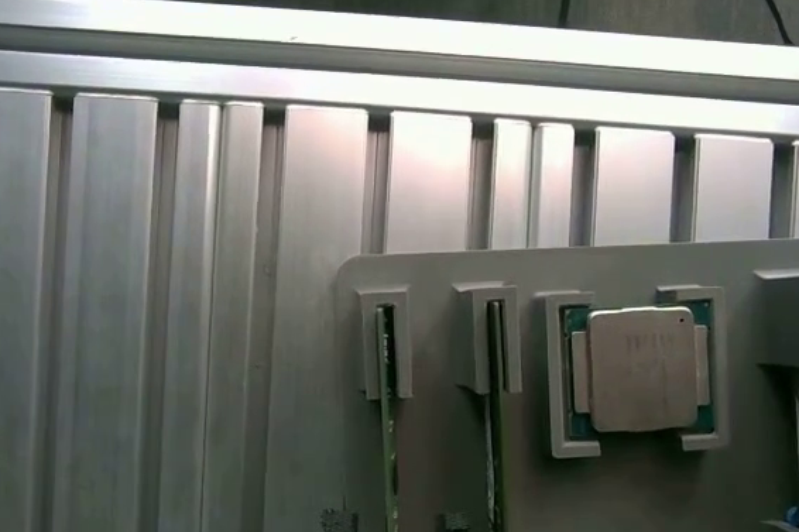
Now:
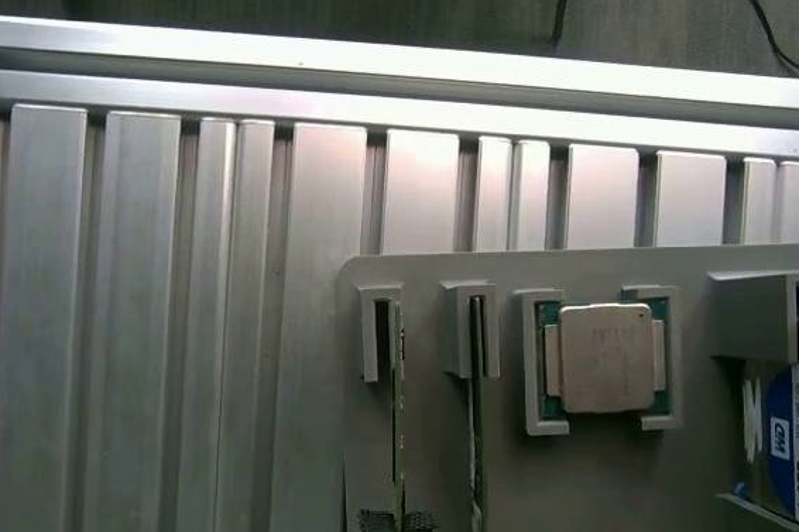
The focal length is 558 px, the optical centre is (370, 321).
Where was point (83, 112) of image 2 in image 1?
[48, 94]
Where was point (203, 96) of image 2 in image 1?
[184, 76]
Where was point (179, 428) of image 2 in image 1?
[159, 449]
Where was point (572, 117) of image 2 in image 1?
[599, 97]
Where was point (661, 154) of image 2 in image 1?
[699, 137]
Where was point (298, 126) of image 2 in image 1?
[290, 108]
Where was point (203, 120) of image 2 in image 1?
[184, 103]
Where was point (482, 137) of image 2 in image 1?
[497, 120]
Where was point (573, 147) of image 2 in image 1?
[601, 130]
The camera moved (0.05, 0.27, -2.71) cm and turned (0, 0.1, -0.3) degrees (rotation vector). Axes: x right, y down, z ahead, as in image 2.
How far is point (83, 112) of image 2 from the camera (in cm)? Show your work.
Match in image 1: (48, 94)
Lens distortion: small
Corrected for the turn = (48, 94) rotated by (0, -0.1, 0.3) degrees = (48, 92)
Parallax in x = 48 − 83 = -35 px
Pixels from centre = 48 − 370 = -322 px
Depth = (focal length × move right − pixels from centre × move ahead) ÷ parallax = (558 × 0.05 − (-322) × (-2.71)) ÷ (-35) = (27.9 − 872.62) ÷ (-35) = -844.72 ÷ (-35) = 24.1 cm
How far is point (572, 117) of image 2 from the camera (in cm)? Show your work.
Match in image 1: (599, 97)
Lens distortion: small
Corrected for the turn = (599, 97) rotated by (0, -0.1, 0.3) degrees = (599, 98)
Parallax in x = 599 − 572 = 27 px
Pixels from centre = 599 − 370 = 229 px
Depth = (focal length × move right − pixels from centre × move ahead) ÷ parallax = (558 × 0.05 − 229 × (-2.71)) ÷ 27 = (27.9 − (-620.59)) ÷ 27 = 648.49 ÷ 27 = 24.0 cm
